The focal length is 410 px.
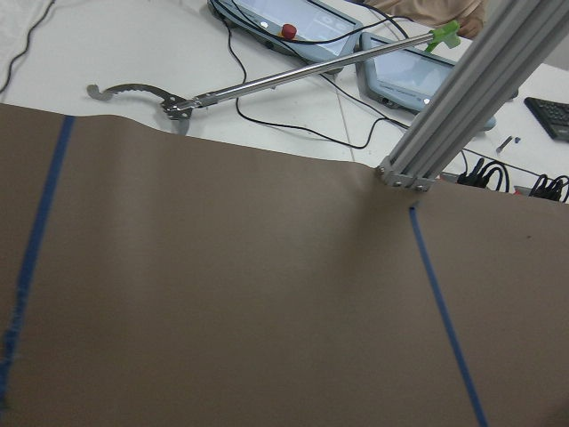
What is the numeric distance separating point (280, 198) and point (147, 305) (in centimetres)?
18.5

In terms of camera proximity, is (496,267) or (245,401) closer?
(245,401)

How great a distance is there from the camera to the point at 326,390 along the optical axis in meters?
0.352

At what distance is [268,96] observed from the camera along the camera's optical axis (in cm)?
74.2

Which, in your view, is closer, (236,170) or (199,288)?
(199,288)

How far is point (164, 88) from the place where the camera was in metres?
0.674

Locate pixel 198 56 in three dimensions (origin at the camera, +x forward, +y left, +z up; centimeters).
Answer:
(75.0, 15.6, 28.9)

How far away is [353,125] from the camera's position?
2.509 feet

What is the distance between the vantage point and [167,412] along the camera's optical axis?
30.8 centimetres

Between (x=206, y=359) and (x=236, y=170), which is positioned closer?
(x=206, y=359)

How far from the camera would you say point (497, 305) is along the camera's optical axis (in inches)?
18.33

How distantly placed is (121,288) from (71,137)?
0.597ft

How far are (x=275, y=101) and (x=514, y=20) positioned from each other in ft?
1.425

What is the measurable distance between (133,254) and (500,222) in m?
0.464

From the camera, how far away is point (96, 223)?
38.0 cm

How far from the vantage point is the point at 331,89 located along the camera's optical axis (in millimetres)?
812

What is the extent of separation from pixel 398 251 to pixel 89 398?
0.334 m

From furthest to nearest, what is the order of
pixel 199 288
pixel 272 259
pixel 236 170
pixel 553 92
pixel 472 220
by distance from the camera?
pixel 553 92 > pixel 472 220 > pixel 236 170 > pixel 272 259 > pixel 199 288

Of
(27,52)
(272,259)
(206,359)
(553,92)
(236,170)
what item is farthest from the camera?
(553,92)

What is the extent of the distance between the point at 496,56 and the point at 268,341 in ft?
1.114

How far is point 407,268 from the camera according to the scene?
45.9 centimetres

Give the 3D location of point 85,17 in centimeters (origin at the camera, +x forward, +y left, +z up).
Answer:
(72.0, 34.8, 34.7)

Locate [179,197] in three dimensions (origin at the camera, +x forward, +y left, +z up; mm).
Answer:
(424, 108, 18)
